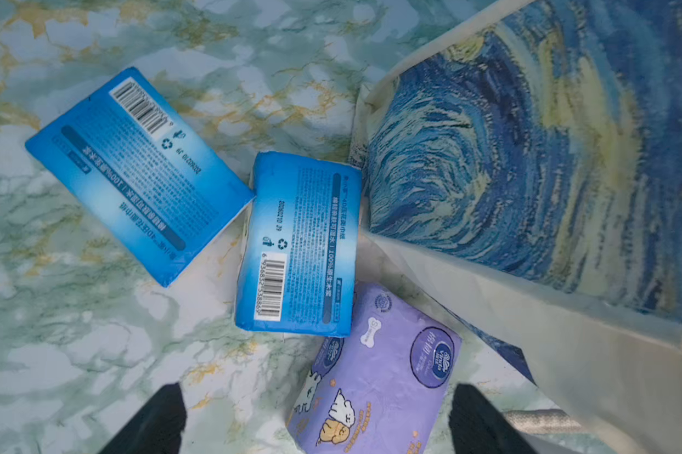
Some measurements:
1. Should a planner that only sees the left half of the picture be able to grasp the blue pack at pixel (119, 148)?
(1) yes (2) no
(1) yes
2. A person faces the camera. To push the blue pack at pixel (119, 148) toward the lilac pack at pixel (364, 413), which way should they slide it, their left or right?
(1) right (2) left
(2) left
